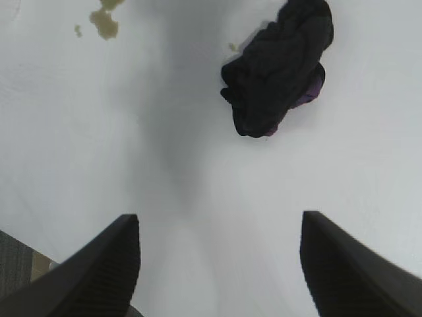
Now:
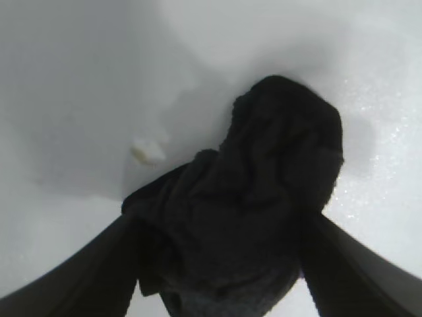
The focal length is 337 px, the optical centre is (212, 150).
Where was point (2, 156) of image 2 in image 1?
[160, 54]
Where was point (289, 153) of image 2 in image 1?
[302, 18]
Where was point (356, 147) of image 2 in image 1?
[345, 27]
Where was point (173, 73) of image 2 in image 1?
out of view
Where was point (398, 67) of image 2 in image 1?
out of view
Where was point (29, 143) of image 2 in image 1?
[174, 45]
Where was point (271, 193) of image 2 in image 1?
[291, 32]
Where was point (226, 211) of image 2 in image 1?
[269, 41]
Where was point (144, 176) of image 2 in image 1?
[230, 58]
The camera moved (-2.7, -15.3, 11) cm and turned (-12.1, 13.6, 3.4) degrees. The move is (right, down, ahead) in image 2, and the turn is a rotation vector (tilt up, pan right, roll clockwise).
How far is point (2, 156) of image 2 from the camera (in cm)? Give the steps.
In image 1: (160, 54)
Lens distortion: small
Without the rotation = (160, 54) rotated by (12.1, -13.6, -3.4) degrees = (55, -34)
Disparity in y = -34 - 156 = -190 px
Pixels from centre = -34 - 150 = -184 px
Depth = (focal length · move down - pixels from centre · move ahead) / disparity = (337 · (-15.3) - (-184) · 11) / (-190) = (-5156.1 - (-2024)) / (-190) = -3132.1 / (-190) = 16.5 cm
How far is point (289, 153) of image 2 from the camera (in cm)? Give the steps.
In image 1: (302, 18)
Lens distortion: small
Without the rotation = (302, 18) rotated by (12.1, -13.6, -3.4) degrees = (214, -70)
Disparity in y = -70 - 153 = -223 px
Pixels from centre = -70 - 150 = -220 px
Depth = (focal length · move down - pixels from centre · move ahead) / disparity = (337 · (-15.3) - (-220) · 11) / (-223) = (-5156.1 - (-2420)) / (-223) = -2736.1 / (-223) = 12.3 cm
